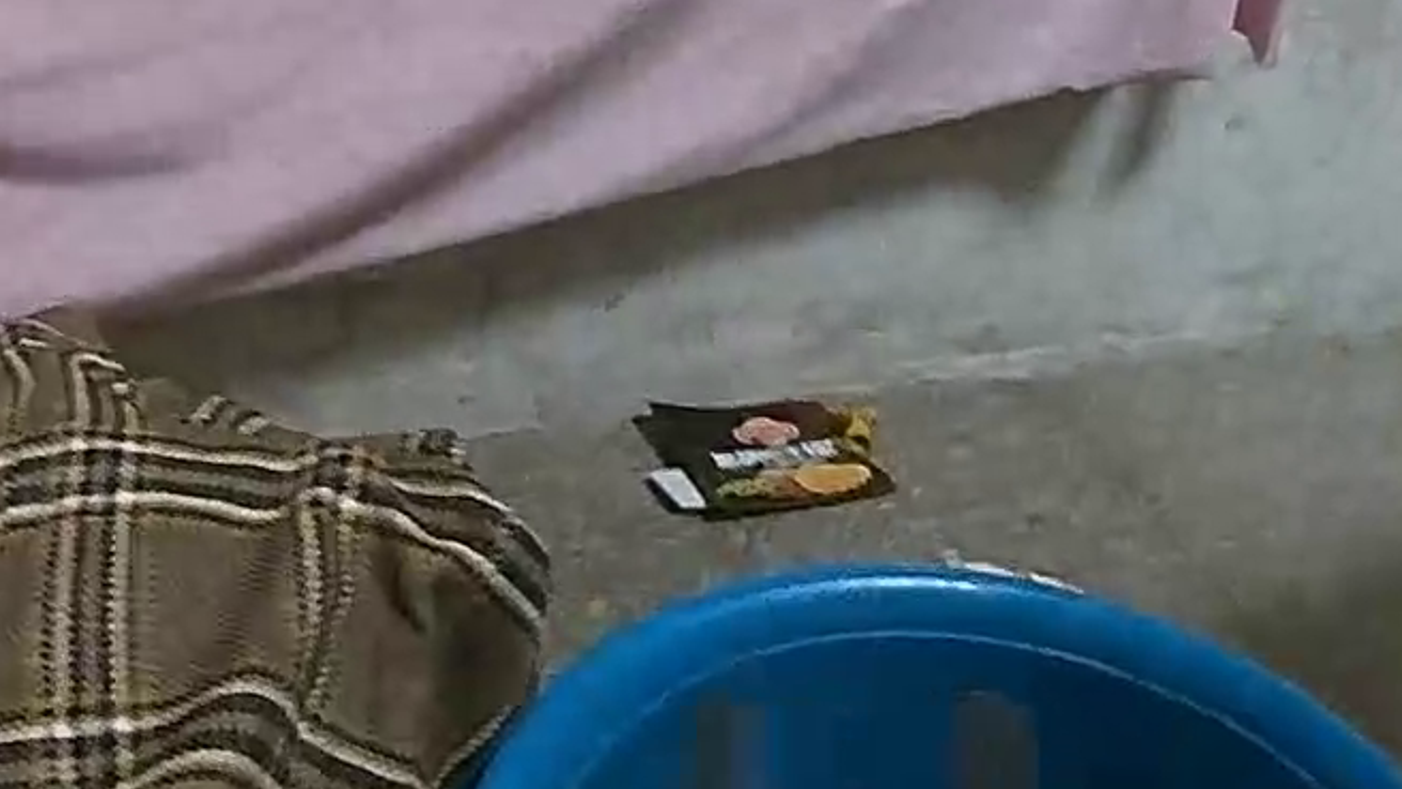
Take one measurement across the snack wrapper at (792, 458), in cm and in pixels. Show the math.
True span ≈ 22.2 cm
Endpoints: (647, 464), (880, 456)
Span in pixels = √((880 - 647)² + (464 - 456)²) = 233 px
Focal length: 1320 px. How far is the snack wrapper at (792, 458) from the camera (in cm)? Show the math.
Distance = focal length · true span / span in pixels = 1320 · 22.2 / 233 = 125.8 cm
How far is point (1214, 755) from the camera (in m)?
0.37
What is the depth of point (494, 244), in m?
1.05
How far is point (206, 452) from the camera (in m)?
0.26
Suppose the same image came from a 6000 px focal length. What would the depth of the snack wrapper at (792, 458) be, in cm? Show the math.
Distance = focal length · true span / span in pixels = 6000 · 22.2 / 233 = 571.7 cm
